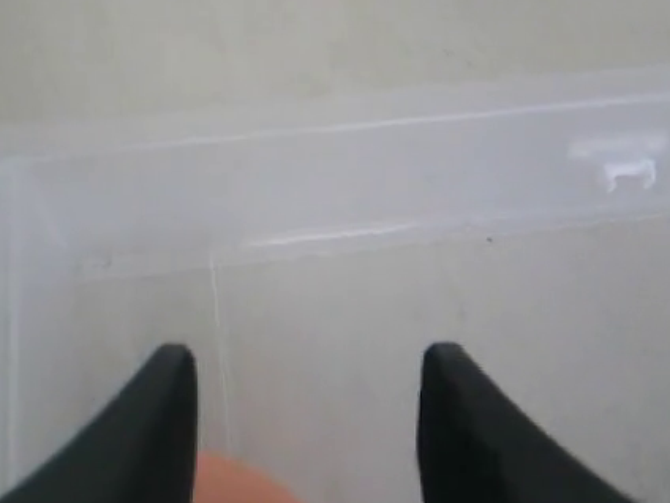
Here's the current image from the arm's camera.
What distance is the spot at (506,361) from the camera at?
roughly 224 mm
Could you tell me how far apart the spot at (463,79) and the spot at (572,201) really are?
roughly 57 mm
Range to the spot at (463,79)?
roughly 267 mm
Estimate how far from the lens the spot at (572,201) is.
roughly 244 mm
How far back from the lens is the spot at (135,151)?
roughly 169 mm
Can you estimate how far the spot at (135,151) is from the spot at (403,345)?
roughly 96 mm
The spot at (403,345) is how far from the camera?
roughly 223 mm
